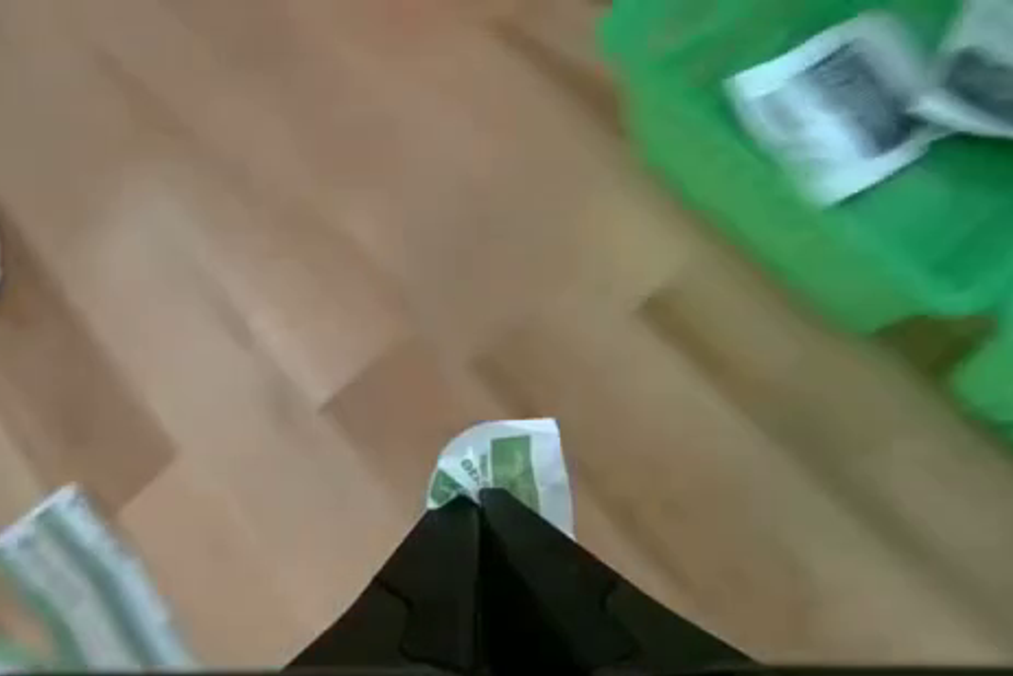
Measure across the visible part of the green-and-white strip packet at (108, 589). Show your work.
Real size ≈ 3.6 cm
Edge pixels: (51, 634), (141, 565)
Apparent size = sqrt((141 - 51)^2 + (634 - 565)^2) = 113 px
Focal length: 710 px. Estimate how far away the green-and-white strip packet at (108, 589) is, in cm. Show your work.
Distance from the camera = focal length * real size / apparent size = 710 * 3.6 / 113 = 22.6 cm
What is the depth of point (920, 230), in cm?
20.4
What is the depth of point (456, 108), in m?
0.249
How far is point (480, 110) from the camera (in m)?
0.247
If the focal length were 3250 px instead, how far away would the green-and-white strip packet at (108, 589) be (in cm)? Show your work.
Distance from the camera = focal length * real size / apparent size = 3250 * 3.6 / 113 = 103.5 cm
